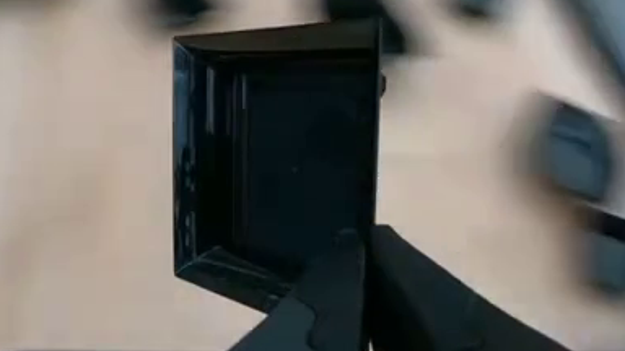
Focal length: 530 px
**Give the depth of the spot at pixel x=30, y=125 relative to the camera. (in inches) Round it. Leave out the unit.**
14

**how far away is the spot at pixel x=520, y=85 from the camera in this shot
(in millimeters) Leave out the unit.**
471

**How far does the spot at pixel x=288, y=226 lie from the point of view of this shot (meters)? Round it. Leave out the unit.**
0.14

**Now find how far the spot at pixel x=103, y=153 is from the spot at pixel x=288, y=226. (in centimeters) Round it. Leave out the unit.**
24

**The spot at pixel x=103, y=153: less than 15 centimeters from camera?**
no

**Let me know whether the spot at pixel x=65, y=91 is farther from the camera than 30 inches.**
no

